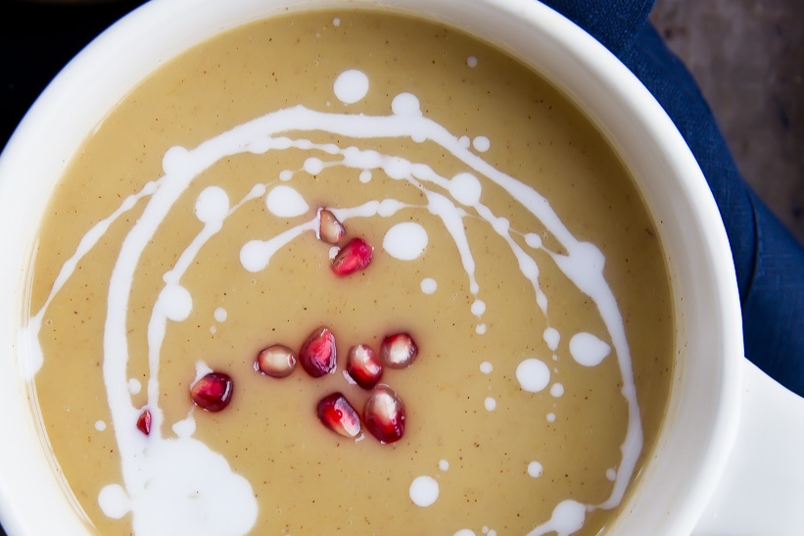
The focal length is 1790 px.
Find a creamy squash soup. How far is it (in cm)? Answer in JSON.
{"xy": [346, 333], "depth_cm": 31.3}
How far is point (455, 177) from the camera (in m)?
0.315
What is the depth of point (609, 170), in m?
0.316
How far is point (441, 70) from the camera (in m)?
0.317
